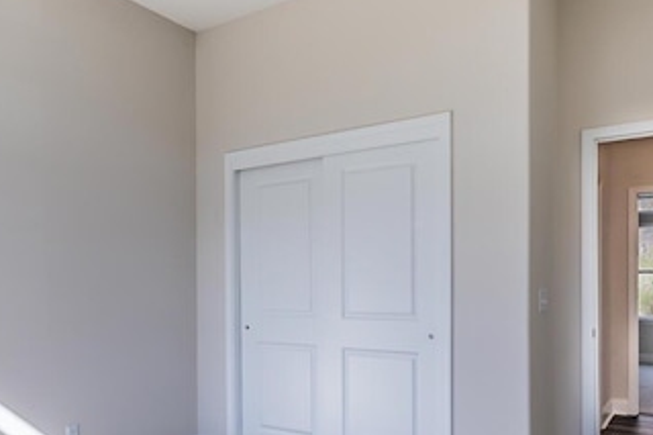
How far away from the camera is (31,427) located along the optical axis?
2.97m

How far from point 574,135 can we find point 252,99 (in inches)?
79.7

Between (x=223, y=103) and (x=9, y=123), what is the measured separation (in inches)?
60.3

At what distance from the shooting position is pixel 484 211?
3213mm

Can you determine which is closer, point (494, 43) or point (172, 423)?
point (494, 43)

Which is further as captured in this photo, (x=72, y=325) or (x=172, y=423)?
(x=172, y=423)

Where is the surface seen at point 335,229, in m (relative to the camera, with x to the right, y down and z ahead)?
(0.04, 0.09, 3.70)

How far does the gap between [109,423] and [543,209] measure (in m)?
2.80

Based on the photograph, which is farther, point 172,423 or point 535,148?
point 172,423

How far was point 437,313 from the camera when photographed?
3.28 metres

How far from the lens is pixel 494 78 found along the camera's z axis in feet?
10.7

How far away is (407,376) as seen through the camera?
339 cm

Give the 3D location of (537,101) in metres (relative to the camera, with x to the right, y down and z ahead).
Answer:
(1.07, -0.58, 3.31)

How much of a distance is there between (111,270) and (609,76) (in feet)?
10.4

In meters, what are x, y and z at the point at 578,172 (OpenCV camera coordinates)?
(1.47, -0.24, 3.77)

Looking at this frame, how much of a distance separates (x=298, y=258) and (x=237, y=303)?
59 cm

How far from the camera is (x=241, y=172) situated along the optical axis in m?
4.17

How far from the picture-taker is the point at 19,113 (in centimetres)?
314

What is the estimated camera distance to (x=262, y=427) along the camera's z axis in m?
3.92

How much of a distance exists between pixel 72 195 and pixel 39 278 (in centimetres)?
54

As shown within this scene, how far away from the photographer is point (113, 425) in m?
3.43
